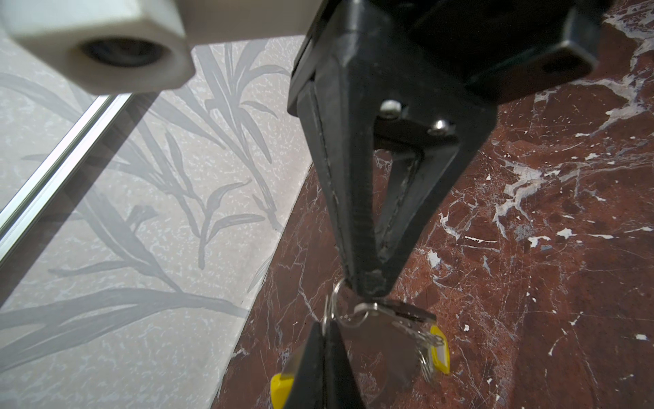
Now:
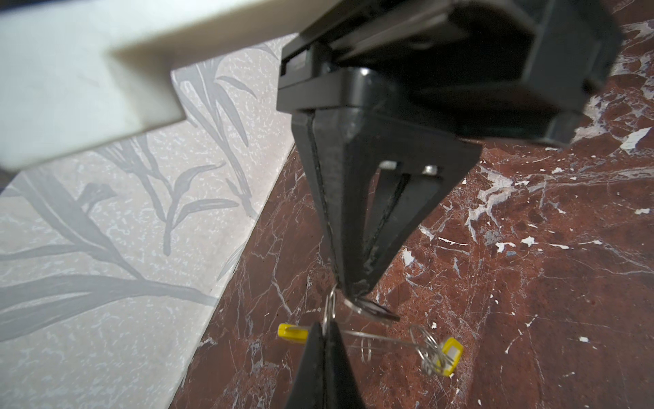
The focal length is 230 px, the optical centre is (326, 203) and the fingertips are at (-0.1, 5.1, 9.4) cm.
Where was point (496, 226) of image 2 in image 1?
[527, 220]
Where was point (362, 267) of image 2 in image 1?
[377, 255]
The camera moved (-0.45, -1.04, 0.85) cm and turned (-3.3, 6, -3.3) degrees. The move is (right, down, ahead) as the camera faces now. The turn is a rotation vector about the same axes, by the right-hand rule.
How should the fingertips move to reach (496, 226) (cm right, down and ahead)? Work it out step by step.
Match in image 1: (527, 220)
Lens distortion: small
Without the rotation = (527, 220) rotated by (3.3, -6, 3.3) degrees = (487, 216)
Parallax in y = 216 - 226 = -10 px
Pixels from centre = 216 - 203 = 13 px
Depth = (focal length * move down - pixels from centre * move ahead) / parallax = (230 * (-1.04) - 13 * 0.85) / (-10) = (-239.2 - 11.05) / (-10) = -250.25 / (-10) = 25.0 cm
Right of the camera ≈ 18.6 cm
Down from the camera ≈ 2.3 cm
Offset = (right, down, depth) - fingertips = (18.6, 2.3, 25.0) - (-0.1, 5.1, 9.4) = (18.7, -2.8, 15.6) cm
Is that point where the fingertips would close? no
